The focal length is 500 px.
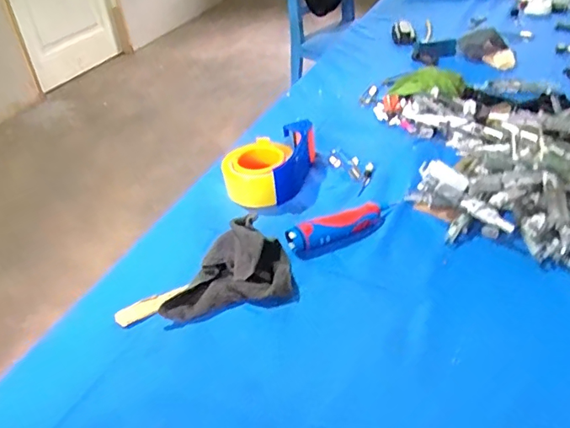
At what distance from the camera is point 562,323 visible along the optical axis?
0.490m

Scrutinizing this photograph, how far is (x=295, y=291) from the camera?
21.52 inches

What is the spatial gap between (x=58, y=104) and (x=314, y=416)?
2.583 meters

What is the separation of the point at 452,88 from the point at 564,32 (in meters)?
0.490

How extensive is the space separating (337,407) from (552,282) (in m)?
0.279

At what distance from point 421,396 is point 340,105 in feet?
1.939

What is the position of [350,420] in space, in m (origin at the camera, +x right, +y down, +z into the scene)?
(0.057, 0.181, 0.436)

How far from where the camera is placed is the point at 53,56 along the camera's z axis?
8.558ft

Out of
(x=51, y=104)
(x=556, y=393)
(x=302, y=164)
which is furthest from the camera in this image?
(x=51, y=104)

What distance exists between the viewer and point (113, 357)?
503 mm

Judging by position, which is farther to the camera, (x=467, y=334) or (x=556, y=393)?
(x=467, y=334)

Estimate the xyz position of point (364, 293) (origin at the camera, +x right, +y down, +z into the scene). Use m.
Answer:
(0.088, 0.087, 0.545)

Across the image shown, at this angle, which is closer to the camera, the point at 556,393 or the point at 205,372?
the point at 556,393

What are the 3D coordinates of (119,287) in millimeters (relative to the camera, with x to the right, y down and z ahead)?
(-192, 85, 579)

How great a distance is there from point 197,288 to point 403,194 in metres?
0.309

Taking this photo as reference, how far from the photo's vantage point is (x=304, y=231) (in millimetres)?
608

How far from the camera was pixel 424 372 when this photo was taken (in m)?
0.461

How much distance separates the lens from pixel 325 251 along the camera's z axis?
0.610 metres

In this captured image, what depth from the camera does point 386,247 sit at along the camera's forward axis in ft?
1.981

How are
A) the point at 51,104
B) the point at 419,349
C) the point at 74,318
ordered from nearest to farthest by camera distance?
1. the point at 419,349
2. the point at 74,318
3. the point at 51,104

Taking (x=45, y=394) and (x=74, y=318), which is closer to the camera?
(x=45, y=394)

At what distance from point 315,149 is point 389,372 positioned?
0.396m

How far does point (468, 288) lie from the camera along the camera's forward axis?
1.775 ft
